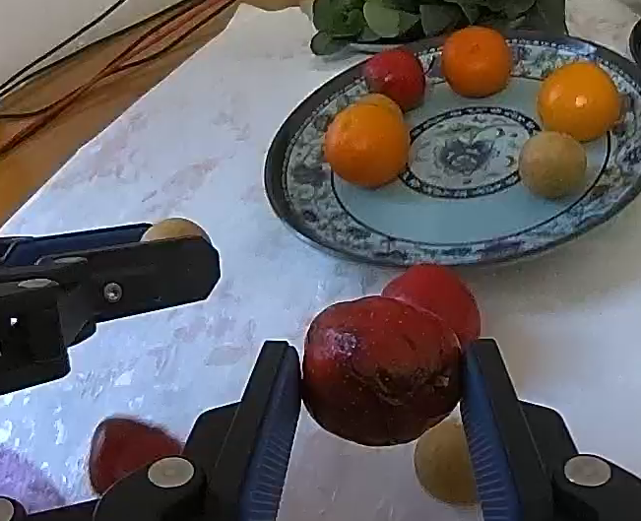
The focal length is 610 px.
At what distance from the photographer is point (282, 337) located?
0.717ft

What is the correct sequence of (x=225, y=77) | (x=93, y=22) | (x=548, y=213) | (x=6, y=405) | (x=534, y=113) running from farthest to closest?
(x=93, y=22), (x=225, y=77), (x=534, y=113), (x=6, y=405), (x=548, y=213)

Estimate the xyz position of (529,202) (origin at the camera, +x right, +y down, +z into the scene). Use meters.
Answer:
(0.079, -0.021, 0.220)

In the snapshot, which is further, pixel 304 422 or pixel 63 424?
pixel 63 424

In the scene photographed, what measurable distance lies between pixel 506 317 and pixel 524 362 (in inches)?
0.77

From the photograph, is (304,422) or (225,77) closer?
(304,422)

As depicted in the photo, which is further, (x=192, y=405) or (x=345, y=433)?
(x=192, y=405)

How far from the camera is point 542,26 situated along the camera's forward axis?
0.991ft

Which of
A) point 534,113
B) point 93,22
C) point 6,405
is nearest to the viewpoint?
point 6,405

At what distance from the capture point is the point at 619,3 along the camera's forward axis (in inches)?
13.15

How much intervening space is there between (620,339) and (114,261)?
0.488 ft

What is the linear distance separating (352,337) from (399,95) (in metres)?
0.192

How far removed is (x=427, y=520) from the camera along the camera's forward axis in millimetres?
154

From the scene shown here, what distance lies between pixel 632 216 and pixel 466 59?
113 millimetres

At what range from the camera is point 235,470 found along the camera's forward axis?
8.4cm

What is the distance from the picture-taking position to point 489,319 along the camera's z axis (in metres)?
0.195

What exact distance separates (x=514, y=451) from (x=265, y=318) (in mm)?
152

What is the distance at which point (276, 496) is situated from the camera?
0.310ft

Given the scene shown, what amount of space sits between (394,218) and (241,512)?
174 mm

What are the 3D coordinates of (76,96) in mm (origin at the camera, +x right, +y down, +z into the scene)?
(-216, -137, 485)

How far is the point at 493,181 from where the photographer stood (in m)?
0.236

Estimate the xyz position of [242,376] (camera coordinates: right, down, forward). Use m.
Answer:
(-0.028, 0.041, 0.211)

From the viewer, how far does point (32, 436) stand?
0.216 metres
